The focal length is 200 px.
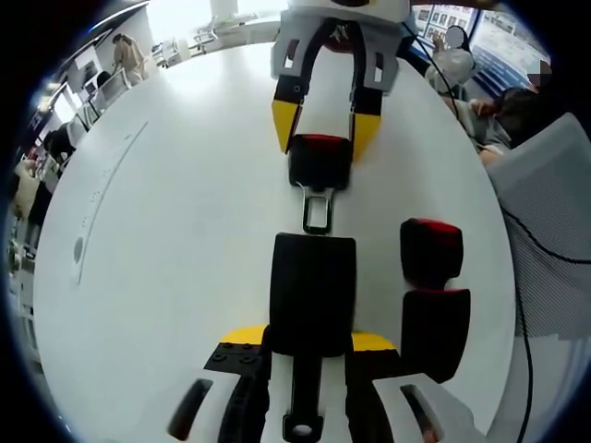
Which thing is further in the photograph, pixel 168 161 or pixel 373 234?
pixel 168 161

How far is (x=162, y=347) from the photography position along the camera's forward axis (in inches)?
4.25

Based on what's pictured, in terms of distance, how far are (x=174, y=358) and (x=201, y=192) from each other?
0.146m

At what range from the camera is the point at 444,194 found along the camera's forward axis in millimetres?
165

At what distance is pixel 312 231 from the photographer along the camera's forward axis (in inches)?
5.74

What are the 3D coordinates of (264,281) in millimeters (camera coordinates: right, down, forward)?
(-28, 32, 133)

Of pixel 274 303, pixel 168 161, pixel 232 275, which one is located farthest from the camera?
pixel 168 161

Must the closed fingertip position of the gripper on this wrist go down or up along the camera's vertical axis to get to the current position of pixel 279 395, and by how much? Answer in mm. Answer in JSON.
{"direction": "down", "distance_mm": 55}

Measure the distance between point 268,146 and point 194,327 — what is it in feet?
0.571

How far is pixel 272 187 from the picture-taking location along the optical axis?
16.0 cm

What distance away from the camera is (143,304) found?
11.9cm

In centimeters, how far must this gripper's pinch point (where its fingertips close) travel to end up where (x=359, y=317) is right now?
3.7

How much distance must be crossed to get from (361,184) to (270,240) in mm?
93

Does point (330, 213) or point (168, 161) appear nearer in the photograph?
point (330, 213)

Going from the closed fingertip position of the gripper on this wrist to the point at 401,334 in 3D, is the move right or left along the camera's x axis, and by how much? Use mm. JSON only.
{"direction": "right", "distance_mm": 68}

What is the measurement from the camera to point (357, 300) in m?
0.129

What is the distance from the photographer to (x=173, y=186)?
0.160 metres

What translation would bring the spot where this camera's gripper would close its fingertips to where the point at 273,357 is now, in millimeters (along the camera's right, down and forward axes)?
(-24, 25, 0)

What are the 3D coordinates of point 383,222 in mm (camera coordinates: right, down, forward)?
(66, -11, 151)

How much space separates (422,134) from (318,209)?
7.52 inches

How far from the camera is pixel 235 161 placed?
170 mm

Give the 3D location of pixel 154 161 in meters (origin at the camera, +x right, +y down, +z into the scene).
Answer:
(-0.182, -0.091, 0.174)

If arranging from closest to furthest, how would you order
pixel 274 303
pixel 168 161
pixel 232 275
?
1. pixel 274 303
2. pixel 232 275
3. pixel 168 161

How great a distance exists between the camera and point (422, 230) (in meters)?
0.121

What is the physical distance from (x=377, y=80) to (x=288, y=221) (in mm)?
137

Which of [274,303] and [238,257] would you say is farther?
[238,257]

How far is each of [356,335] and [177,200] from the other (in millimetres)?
182
